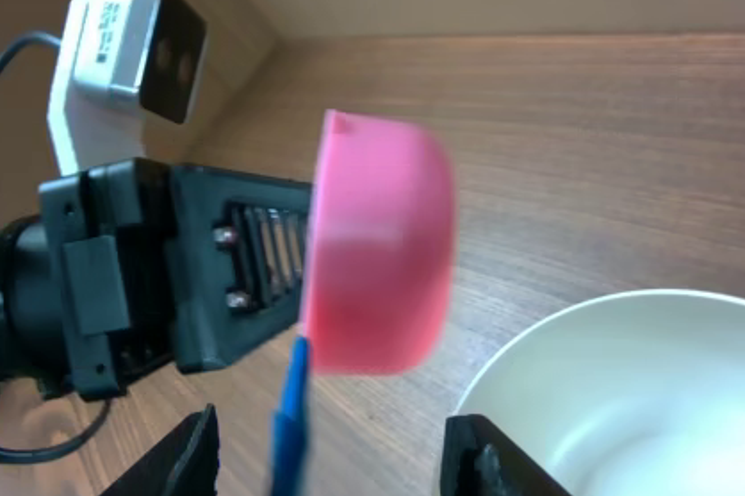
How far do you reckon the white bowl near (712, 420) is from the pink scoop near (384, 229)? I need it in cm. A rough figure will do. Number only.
21

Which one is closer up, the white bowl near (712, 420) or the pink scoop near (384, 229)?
pink scoop

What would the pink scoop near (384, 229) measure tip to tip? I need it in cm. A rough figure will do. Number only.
7

